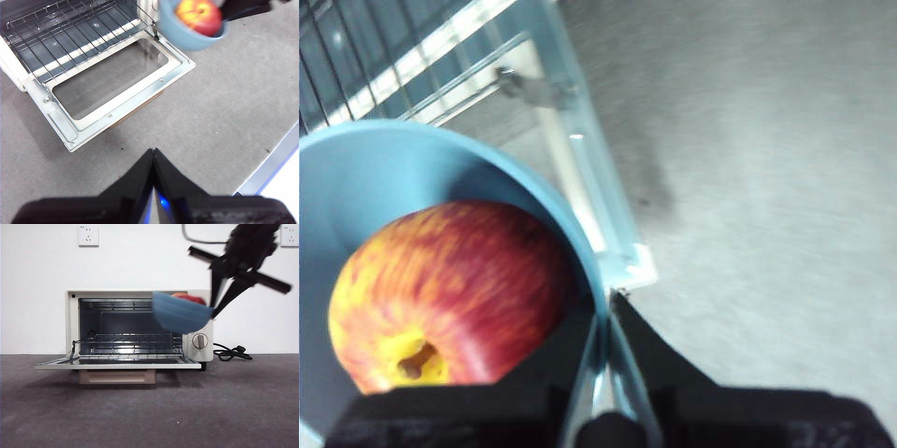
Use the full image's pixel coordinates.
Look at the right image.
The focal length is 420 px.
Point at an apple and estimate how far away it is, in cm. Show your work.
Position in the image: (449, 294)
Endpoints: (329, 305), (569, 284)
Apparent span = √((569 − 329)² + (305 − 284)²) = 241 px
Actual span ≈ 6.9 cm
Distance = focal length × actual span / apparent span = 420 × 6.9 / 241 = 12.0 cm
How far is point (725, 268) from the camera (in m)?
0.248
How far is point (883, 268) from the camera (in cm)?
21.2
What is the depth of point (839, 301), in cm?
22.4
